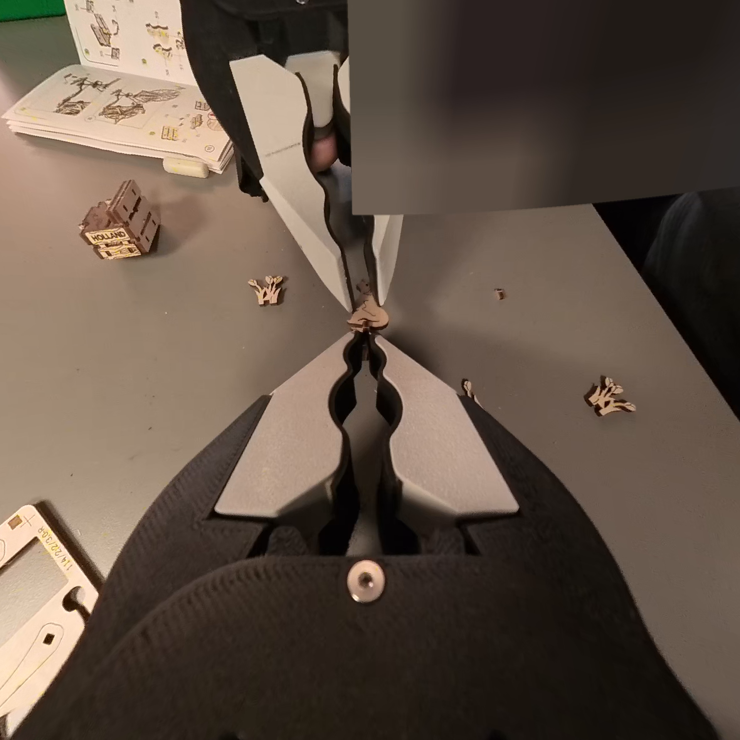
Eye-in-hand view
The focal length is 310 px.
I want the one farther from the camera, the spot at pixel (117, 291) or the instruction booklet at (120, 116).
The instruction booklet at (120, 116).
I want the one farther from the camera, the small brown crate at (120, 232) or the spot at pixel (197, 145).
The spot at pixel (197, 145).
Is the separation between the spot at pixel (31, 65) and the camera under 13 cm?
No.
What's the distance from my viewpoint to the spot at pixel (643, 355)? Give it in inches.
6.8 in.
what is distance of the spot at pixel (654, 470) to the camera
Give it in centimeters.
14.8 cm.
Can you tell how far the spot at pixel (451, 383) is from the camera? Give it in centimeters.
16.3 cm.
